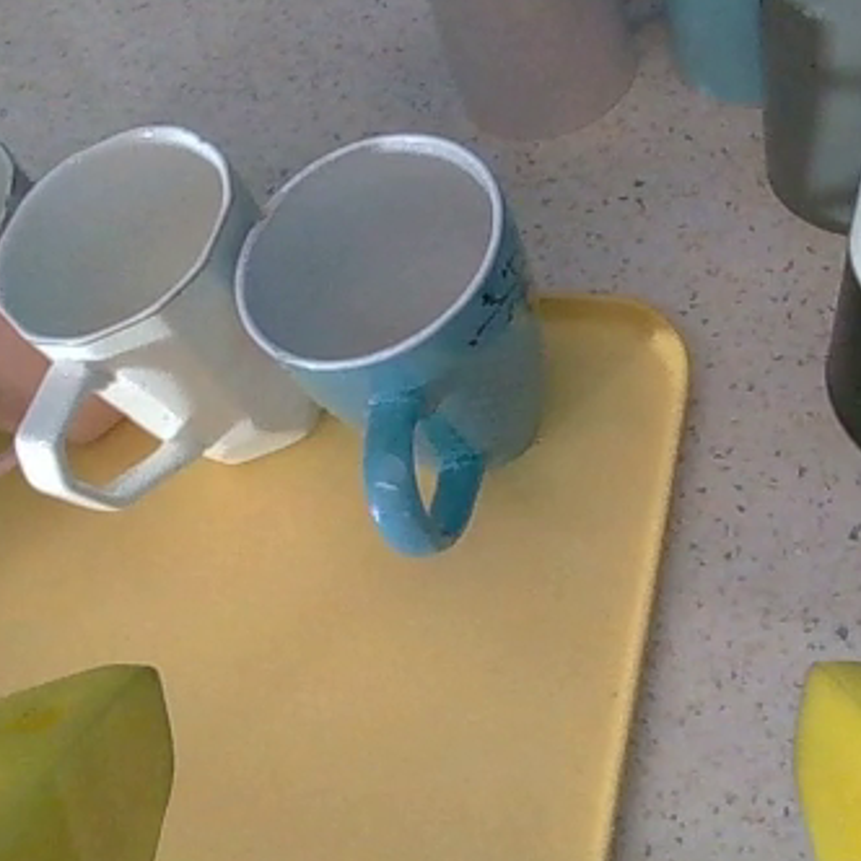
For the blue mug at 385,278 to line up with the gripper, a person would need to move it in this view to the right.
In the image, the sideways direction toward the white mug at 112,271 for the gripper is left.
